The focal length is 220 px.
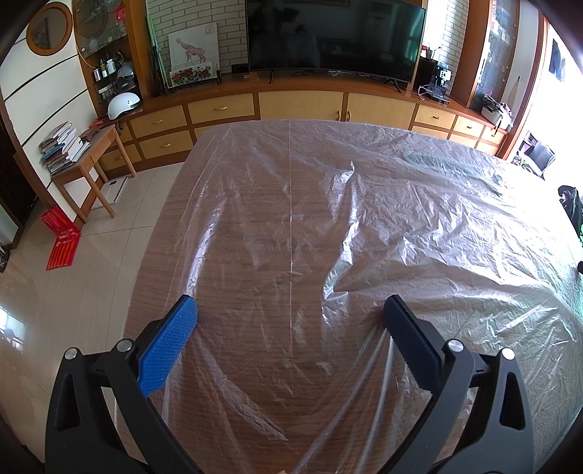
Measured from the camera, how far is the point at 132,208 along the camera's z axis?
1.22m

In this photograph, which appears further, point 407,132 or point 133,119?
point 133,119

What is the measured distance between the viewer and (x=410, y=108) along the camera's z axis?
1.26 metres

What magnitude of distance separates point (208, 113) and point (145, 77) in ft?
2.29

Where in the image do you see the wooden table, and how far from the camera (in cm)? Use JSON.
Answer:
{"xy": [160, 255], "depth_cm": 12.2}

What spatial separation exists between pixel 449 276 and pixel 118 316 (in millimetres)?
1228

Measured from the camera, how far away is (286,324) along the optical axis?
101 mm

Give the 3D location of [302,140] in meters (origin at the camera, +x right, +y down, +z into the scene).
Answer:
(0.012, -0.093, 0.197)

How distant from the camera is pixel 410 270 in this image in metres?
0.12

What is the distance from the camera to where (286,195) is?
15.1 cm

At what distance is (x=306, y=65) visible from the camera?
1.19 meters

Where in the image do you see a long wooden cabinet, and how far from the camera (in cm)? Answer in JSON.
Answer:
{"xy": [299, 106], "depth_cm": 125.7}

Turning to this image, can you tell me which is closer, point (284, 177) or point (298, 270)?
point (298, 270)

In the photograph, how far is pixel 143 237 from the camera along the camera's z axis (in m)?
1.07

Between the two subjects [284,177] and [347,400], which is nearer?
[347,400]

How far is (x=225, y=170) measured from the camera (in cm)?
16.8

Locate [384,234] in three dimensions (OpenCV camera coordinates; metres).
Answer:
(0.061, -0.003, 0.134)

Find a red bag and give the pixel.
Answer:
[60, 237]

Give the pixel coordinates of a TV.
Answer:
[335, 37]

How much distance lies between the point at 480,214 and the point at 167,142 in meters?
1.70

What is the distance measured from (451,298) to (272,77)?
1.57 m
